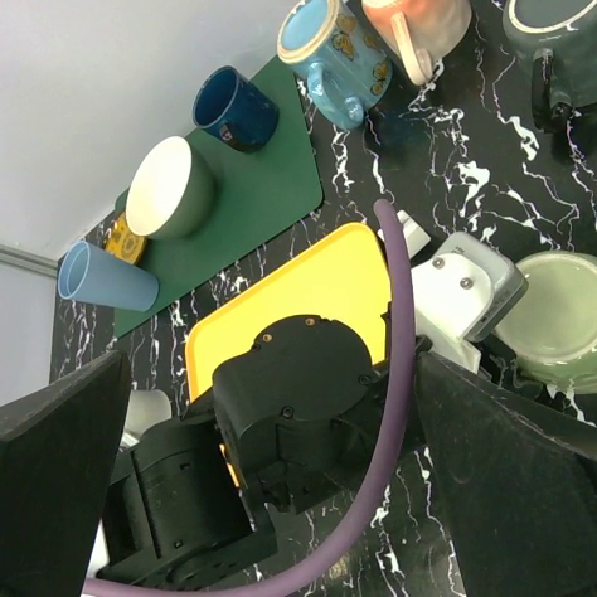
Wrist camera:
Q: Which way, right or left, would I slide the gripper in a photo edit to move it away from the handle near (x=343, y=111)?
A: Left.
Q: Suppose the handle near (x=343, y=111) and the dark grey mug near (x=581, y=45) were aligned directly in front of the lens, one behind the other. Which would be hidden, the dark grey mug near (x=581, y=45) or the handle near (x=343, y=111)?
A: The handle.
Q: If a fog effect that thickens with distance were added to this image, which of the handle near (x=343, y=111) or the dark grey mug near (x=581, y=45) would stay more clearly visible?
A: The dark grey mug.
Q: Which image direction, right or left, takes a centred tool away from the dark grey mug near (x=581, y=45)?
A: Left.
Q: To measure how far the handle near (x=343, y=111) is from the gripper, holding the tape's zero end at the handle near (x=343, y=111), which way would the tape run as seen from the camera, left or right?
A: Left.
Q: Hand placement for shoving the dark grey mug near (x=581, y=45) away from the gripper: left or right side of it, from the camera's view?
A: Left.
